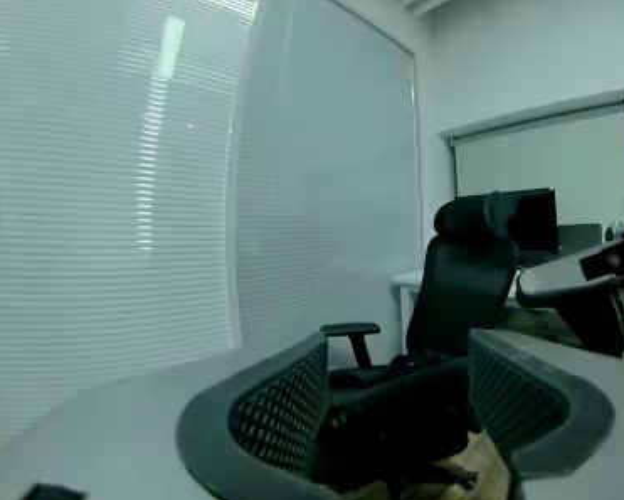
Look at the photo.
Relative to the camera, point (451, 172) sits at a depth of 1940 millimetres.
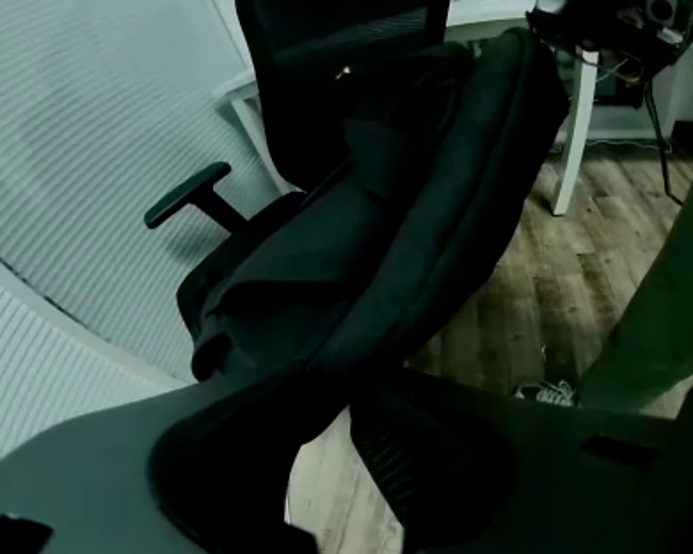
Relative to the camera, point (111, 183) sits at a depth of 556 millimetres.
